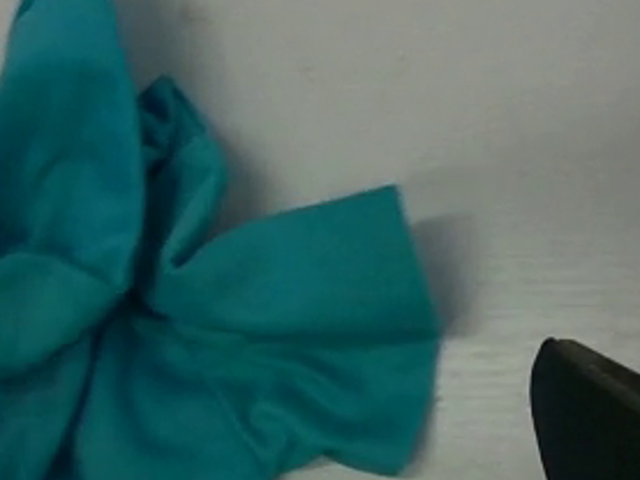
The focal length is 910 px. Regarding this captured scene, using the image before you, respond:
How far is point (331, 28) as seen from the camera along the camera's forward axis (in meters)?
0.352

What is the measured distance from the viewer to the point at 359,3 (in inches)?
13.79

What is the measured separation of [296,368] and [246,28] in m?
0.141

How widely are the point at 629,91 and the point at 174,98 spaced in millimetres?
167

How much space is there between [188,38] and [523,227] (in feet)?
0.522

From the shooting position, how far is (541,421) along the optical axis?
0.146 meters

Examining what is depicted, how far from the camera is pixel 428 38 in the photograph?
1.108ft

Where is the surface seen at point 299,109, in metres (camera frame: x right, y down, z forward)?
(-0.008, -0.050, 0.350)

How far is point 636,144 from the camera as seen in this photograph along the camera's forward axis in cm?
30.6

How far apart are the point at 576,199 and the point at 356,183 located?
0.253ft

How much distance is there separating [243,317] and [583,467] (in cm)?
19.8

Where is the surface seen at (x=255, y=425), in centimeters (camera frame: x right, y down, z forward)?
(-2.3, 6.5, 31.9)

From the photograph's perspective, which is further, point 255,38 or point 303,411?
point 255,38

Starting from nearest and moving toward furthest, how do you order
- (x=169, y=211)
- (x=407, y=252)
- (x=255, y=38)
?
(x=407, y=252), (x=169, y=211), (x=255, y=38)

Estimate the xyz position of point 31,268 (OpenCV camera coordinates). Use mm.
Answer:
(-101, 10, 311)

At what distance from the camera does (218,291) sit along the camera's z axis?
12.47 inches

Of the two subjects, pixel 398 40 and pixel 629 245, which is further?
pixel 398 40

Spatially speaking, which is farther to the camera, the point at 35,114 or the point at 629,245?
the point at 35,114

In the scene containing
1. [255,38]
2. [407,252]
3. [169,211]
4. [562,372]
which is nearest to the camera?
[562,372]

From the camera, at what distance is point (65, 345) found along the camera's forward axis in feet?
1.038

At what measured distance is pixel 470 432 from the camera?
1.005 feet

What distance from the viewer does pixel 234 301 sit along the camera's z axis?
316 millimetres

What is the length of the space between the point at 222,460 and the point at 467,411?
0.086m
